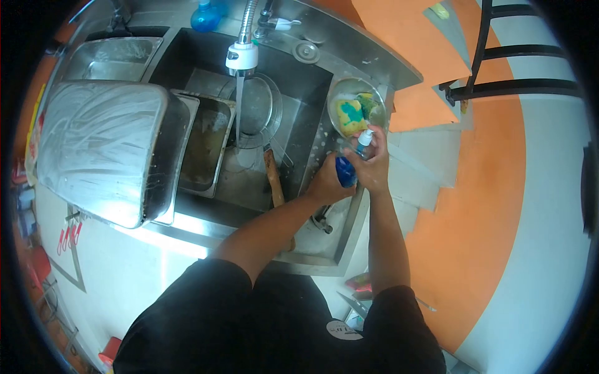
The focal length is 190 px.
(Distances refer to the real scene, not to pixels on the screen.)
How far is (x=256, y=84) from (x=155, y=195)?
1.548 ft

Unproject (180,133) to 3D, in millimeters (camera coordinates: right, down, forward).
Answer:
(-276, -127, 347)

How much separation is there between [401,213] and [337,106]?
1.33 metres

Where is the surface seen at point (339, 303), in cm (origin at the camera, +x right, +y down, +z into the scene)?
(33.2, 105.2, 153.3)

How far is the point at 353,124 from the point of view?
49.7 centimetres

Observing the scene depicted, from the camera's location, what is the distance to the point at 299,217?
39.7cm

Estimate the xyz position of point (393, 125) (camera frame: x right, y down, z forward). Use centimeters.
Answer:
(48.1, -34.8, 90.7)

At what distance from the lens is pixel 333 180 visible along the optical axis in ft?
1.54

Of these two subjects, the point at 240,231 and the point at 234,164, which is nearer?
the point at 240,231

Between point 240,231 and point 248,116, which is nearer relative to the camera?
point 240,231

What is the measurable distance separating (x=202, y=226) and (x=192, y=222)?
1.18 inches

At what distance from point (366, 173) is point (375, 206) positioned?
0.07 m

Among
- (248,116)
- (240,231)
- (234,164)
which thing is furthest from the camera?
(234,164)

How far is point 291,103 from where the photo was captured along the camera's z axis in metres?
0.77

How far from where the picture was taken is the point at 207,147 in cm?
64.6

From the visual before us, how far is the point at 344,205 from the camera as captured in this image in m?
0.56

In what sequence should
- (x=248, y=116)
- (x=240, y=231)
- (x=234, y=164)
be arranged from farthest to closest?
(x=234, y=164)
(x=248, y=116)
(x=240, y=231)

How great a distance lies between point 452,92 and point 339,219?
2.106ft

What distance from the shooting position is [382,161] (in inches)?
15.20

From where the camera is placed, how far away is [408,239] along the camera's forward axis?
61.89 inches

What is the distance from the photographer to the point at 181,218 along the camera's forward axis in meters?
0.41

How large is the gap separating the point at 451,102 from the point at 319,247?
72.4 cm
